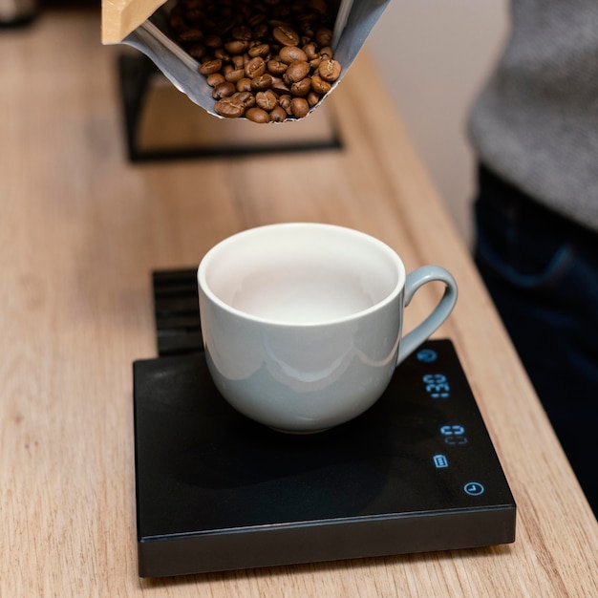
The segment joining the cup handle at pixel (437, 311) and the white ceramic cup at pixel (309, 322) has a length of 6.9 centimeters.
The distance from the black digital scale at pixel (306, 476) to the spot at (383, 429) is 4.6 centimeters.
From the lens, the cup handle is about 57.9 centimeters away.
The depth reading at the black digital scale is 54.8 centimeters.
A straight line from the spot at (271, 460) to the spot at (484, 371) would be 13.9 centimeters long.
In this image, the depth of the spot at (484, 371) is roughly 64.6 centimeters.
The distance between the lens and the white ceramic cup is 54.0 centimeters.
